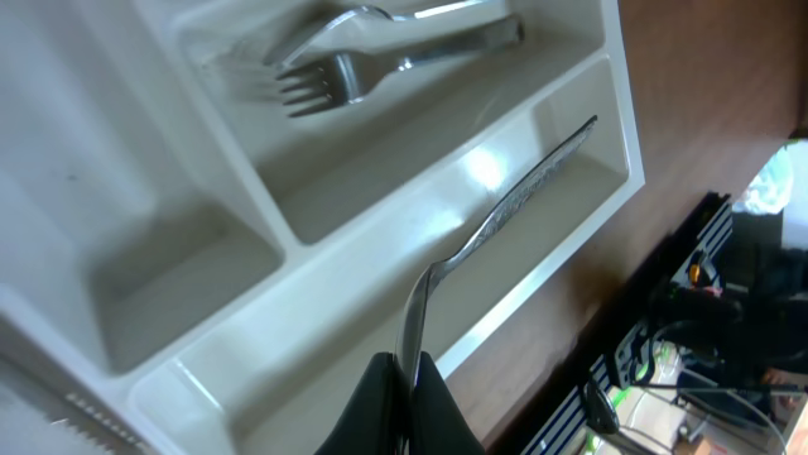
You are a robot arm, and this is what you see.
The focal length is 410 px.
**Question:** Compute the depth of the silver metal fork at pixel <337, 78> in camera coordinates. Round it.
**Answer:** 21 cm.

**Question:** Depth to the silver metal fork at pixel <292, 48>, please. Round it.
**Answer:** 20 cm.

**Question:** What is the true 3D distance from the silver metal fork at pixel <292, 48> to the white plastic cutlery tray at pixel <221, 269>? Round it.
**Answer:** 11 cm.

